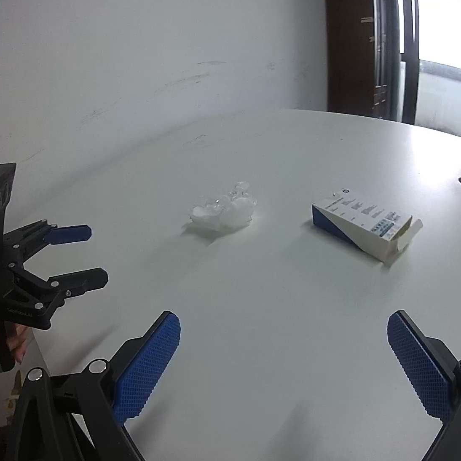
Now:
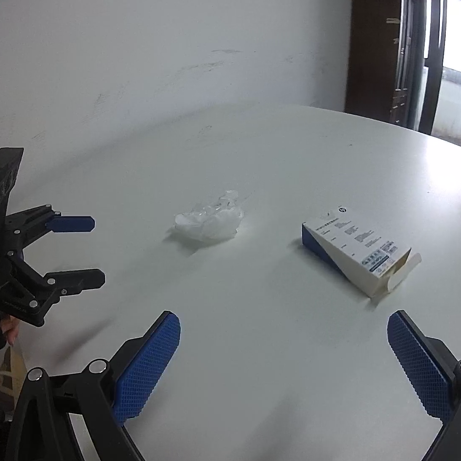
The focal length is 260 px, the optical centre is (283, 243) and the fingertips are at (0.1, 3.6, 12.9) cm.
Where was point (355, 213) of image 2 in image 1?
[357, 193]
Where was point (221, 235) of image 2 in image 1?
[237, 223]
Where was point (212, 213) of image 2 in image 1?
[229, 202]
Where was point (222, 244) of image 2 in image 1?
[237, 232]
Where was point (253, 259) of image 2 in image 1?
[269, 241]
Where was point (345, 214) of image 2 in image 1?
[349, 194]
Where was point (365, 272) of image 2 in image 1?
[376, 238]
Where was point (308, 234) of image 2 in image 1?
[319, 213]
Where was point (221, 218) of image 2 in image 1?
[237, 205]
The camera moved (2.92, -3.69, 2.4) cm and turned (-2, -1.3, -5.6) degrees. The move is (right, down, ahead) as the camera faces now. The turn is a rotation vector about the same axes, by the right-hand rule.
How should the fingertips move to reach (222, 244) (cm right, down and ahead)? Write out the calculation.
Same point in image 1: (237, 232)
Lens distortion: small
Without the rotation = (237, 232) rotated by (2, 1.3, 5.6) degrees = (245, 219)
Disparity in y = 219 - 244 = -25 px
Pixels from centre = 219 - 243 = -24 px
Depth = (focal length * move down - pixels from centre * move ahead) / disparity = (260 * (-3.69) - (-24) * 2.4) / (-25) = (-959.4 - (-57.6)) / (-25) = -901.8 / (-25) = 36.1 cm
Right of the camera ~ -8.7 cm
Down from the camera ~ 0.2 cm
Offset = (right, down, depth) - fingertips = (-8.7, 0.2, 36.1) - (0.1, 3.6, 12.9) = (-8.8, -3.4, 23.2) cm
Would closing now pinch that exact spot? no
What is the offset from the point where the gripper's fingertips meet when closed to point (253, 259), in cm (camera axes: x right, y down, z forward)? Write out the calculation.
Same point in image 1: (269, 241)
Lens distortion: small
Without the rotation = (269, 241) rotated by (2, 1.3, 5.6) degrees = (276, 231)
Disparity in y = 231 - 259 = -28 px
Pixels from centre = 231 - 243 = -12 px
Depth = (focal length * move down - pixels from centre * move ahead) / disparity = (260 * (-3.69) - (-12) * 2.4) / (-28) = (-959.4 - (-28.8)) / (-28) = -930.6 / (-28) = 33.2 cm
Right of the camera = (x - centre x) * depth / focal length = (253 - 283) * 33.2 / 260 = -3.8 cm
Down from the camera = (y - centre y) * depth / focal length = (259 - 243) * 33.2 / 260 = 2.0 cm
Offset = (right, down, depth) - fingertips = (-3.8, 2.0, 33.2) - (0.1, 3.6, 12.9) = (-3.9, -1.6, 20.3) cm
Would closing now pinch that exact spot? no
